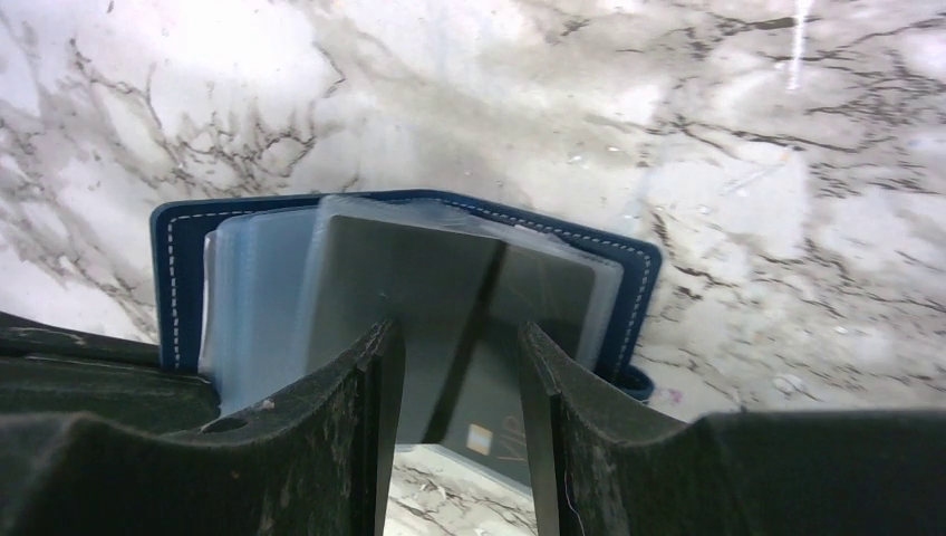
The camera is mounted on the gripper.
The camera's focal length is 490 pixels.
**pointing line of jaws within 0.04 meters of the card holder at (185, 220)**
No

